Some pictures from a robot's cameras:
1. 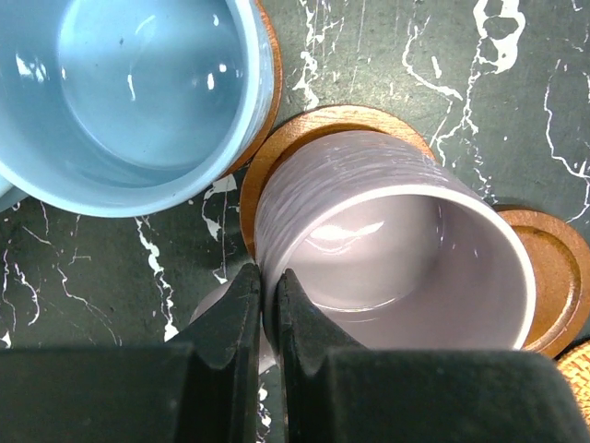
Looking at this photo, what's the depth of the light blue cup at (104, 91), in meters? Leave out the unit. 0.185
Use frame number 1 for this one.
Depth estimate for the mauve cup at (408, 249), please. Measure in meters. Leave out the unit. 0.193
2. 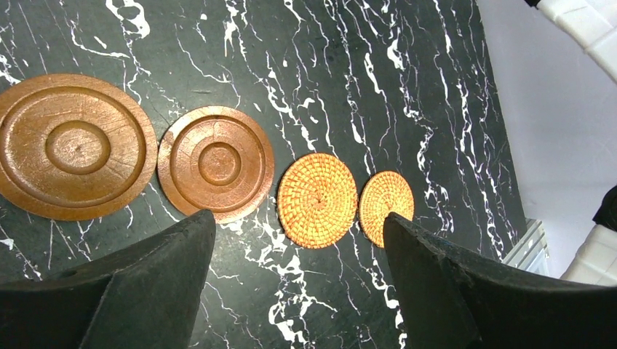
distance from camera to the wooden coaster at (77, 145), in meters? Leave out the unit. 0.235
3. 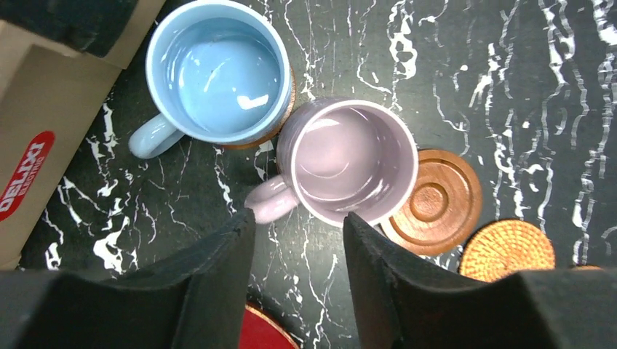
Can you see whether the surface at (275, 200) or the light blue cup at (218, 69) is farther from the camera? light blue cup at (218, 69)
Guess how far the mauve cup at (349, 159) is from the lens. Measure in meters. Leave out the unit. 0.297
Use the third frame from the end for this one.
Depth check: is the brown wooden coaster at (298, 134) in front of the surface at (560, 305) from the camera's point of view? yes
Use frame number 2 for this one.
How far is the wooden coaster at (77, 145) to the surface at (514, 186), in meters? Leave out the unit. 0.687
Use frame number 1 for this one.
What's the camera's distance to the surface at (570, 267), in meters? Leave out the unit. 0.233
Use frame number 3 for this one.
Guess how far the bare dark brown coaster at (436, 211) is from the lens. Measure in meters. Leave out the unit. 0.321
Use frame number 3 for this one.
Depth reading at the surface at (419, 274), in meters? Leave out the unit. 0.074
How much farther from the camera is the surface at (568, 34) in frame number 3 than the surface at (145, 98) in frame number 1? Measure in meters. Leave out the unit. 0.122
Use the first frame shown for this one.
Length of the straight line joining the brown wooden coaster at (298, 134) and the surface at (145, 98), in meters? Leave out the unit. 0.077
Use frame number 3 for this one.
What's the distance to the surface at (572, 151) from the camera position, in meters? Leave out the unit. 0.331
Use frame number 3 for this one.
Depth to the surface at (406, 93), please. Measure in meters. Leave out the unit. 0.309
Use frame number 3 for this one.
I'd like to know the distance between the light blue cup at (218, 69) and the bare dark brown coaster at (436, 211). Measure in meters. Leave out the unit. 0.253
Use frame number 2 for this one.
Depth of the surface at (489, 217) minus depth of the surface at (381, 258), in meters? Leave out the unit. 0.141
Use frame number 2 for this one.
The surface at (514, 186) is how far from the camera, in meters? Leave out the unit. 0.601
